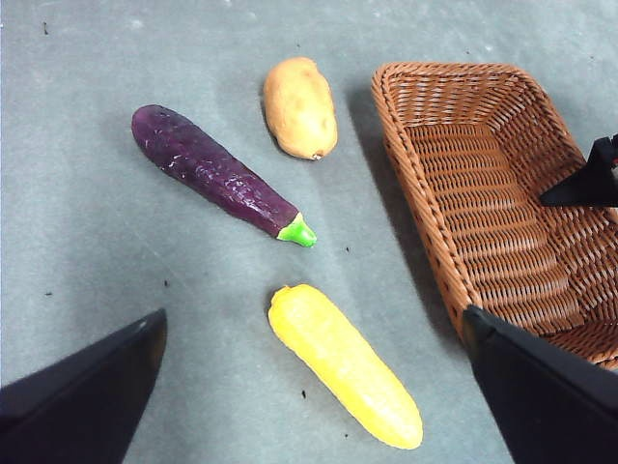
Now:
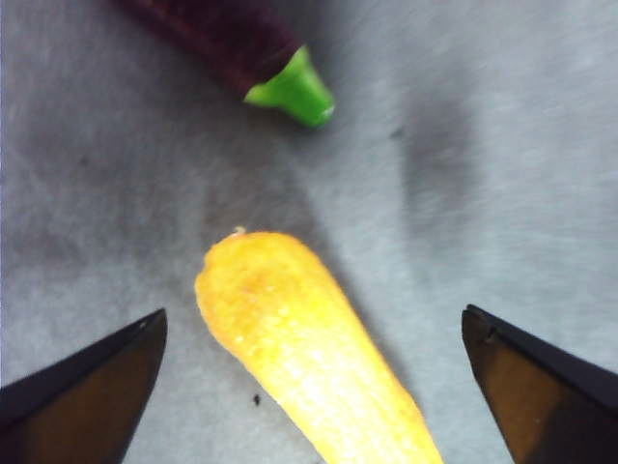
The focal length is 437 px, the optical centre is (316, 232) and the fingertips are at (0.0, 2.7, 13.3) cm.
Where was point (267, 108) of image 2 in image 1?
[287, 241]
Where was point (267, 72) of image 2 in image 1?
[287, 222]
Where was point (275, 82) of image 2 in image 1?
[290, 227]
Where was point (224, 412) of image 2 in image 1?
[287, 402]
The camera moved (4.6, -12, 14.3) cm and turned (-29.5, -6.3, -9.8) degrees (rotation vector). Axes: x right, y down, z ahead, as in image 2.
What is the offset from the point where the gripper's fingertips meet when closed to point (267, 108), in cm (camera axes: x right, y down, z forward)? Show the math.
Same point in image 1: (287, 241)
Lens distortion: small
Without the rotation = (287, 241) rotated by (29.5, 6.3, 9.8) degrees = (356, -4)
Shift in y = -4 - 108 = -112 px
Pixels from centre = -4 - 232 = -236 px
Depth = (focal length * move down - pixels from centre * move ahead) / shift = (437 * (-12) - (-236) * 14.3) / (-112) = (-5244 - (-3374.8)) / (-112) = -1869.2 / (-112) = 16.7 cm
Right of the camera = (x - centre x) * depth / focal length = (267 - 316) * 16.7 / 437 = -1.9 cm
Down from the camera = (y - centre y) * depth / focal length = (108 - 232) * 16.7 / 437 = -4.7 cm
Offset = (right, down, depth) - fingertips = (-1.9, -4.7, 16.7) - (0.0, 2.7, 13.3) = (-1.9, -7.4, 3.4) cm
Would closing now pinch that exact spot? no
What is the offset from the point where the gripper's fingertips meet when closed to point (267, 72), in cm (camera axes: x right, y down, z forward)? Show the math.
Same point in image 1: (287, 222)
Lens distortion: small
Without the rotation = (287, 222) rotated by (29.5, 6.3, 9.8) degrees = (360, -29)
Shift in y = -29 - 72 = -101 px
Pixels from centre = -29 - 232 = -261 px
Depth = (focal length * move down - pixels from centre * move ahead) / shift = (437 * (-12) - (-261) * 14.3) / (-101) = (-5244 - (-3732.3)) / (-101) = -1511.7 / (-101) = 15.0 cm
Right of the camera = (x - centre x) * depth / focal length = (267 - 316) * 15.0 / 437 = -1.7 cm
Down from the camera = (y - centre y) * depth / focal length = (72 - 232) * 15.0 / 437 = -5.5 cm
Offset = (right, down, depth) - fingertips = (-1.7, -5.5, 15.0) - (0.0, 2.7, 13.3) = (-1.7, -8.2, 1.7) cm
Would closing now pinch that exact spot? no
